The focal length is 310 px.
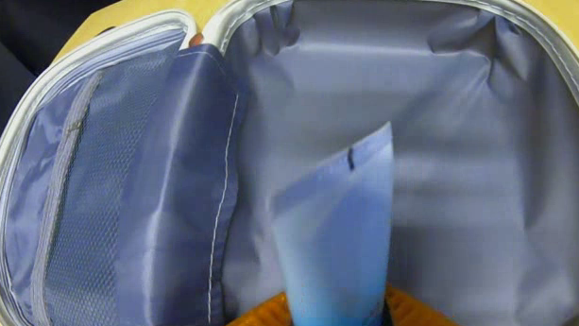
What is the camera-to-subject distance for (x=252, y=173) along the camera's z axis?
0.172 m

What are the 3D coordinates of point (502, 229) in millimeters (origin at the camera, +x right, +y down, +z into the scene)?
(113, 42, 127)

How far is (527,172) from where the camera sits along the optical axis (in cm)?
13.2

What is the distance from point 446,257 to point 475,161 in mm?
66

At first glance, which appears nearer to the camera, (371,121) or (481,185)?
(481,185)

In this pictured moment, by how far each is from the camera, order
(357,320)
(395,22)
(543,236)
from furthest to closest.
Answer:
1. (395,22)
2. (543,236)
3. (357,320)

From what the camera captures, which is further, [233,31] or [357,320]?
[233,31]

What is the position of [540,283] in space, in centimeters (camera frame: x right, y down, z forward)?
(12.6, 7.4, 10.2)

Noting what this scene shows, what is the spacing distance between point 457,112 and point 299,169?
4.16 inches

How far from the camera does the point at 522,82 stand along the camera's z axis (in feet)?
0.451

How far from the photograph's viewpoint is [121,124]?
168mm

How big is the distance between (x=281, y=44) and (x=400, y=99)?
0.310 feet

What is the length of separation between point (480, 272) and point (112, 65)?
29.2cm

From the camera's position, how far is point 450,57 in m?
0.176

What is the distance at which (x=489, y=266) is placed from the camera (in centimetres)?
11.9

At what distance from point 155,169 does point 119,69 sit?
5.31 inches

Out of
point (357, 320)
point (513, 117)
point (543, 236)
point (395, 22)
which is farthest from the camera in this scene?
point (395, 22)

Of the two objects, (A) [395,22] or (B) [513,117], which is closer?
(B) [513,117]

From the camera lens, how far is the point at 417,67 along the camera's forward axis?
0.180 m

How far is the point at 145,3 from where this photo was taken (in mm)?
368

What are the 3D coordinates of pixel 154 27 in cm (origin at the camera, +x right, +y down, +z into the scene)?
(-10.6, -11.1, 18.6)

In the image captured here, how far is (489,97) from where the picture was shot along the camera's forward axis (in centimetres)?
16.0

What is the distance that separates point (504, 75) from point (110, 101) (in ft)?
0.881
